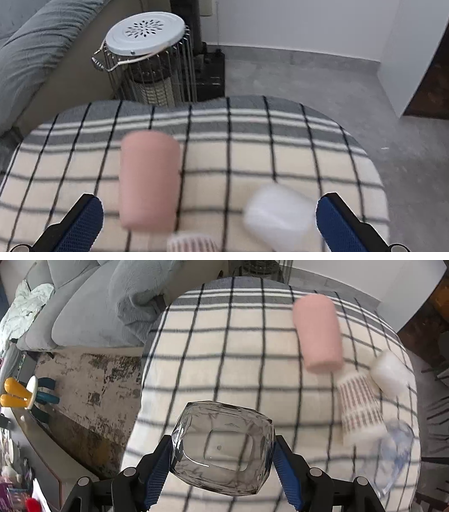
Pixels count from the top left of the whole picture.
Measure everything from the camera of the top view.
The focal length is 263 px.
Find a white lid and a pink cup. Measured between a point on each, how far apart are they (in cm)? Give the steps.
White lid: pixel (146, 33), depth ≈ 52.0 cm
Pink cup: pixel (149, 180), depth ≈ 26.4 cm
Difference in the image plane ≈ 25.8 cm
Depth difference = 52.0 - 26.4 = 25.6 cm
Total distance = sqrt(difference in the image plane^2 + depth difference^2) = sqrt(25.8^2 + 25.6^2) = 36.3 cm
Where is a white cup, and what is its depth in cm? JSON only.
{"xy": [280, 223], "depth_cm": 22.9}
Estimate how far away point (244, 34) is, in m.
1.209
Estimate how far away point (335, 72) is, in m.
1.236
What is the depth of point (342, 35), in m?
1.123
